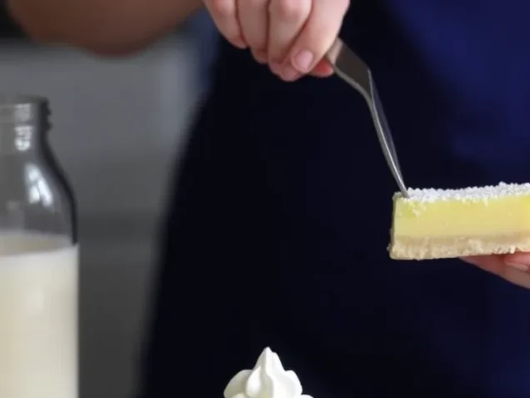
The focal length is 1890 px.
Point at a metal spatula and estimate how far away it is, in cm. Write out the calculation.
Pixel: (370, 95)
Opposite edges: (338, 40), (407, 193)
Span in the image = √((407 − 338)² + (193 − 40)²) = 168 px
Actual span ≈ 7.0 cm
Distance from the camera = focal length × actual span / span in the image = 1890 × 7.0 / 168 = 78.8 cm
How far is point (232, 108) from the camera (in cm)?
93.7
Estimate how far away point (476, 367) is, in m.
0.899
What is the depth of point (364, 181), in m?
0.901
